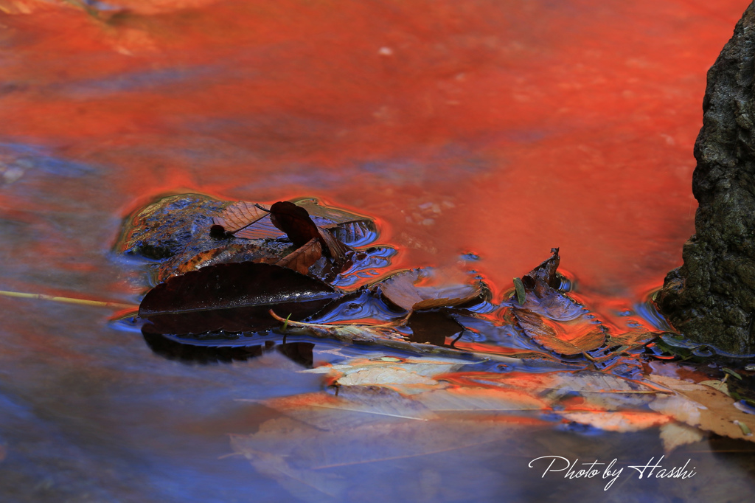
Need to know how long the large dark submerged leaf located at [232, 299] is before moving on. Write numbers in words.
eight centimetres
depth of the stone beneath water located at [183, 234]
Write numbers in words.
forty-two centimetres
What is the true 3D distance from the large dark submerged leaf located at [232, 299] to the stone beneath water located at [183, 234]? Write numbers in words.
seven centimetres
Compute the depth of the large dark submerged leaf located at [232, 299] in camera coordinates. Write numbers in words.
thirty-six centimetres
